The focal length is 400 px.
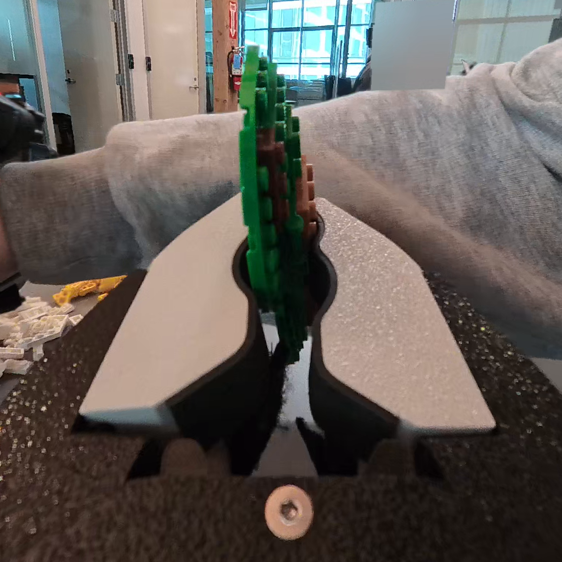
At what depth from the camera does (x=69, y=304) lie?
1.015 ft

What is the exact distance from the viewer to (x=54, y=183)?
0.603 ft

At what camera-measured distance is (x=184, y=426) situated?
0.068 m

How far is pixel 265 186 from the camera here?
0.255 ft

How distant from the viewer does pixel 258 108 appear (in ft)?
0.250

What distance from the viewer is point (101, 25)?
404.3cm

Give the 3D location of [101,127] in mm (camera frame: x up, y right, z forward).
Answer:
(1833, -2132, 4595)

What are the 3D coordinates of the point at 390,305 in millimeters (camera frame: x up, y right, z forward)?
(-5, 23, 86)

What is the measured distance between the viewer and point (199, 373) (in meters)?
0.072

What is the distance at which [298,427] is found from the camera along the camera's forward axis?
217mm

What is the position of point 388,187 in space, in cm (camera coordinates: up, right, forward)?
(4.0, 4.5, 16.4)

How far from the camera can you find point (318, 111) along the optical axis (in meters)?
0.178
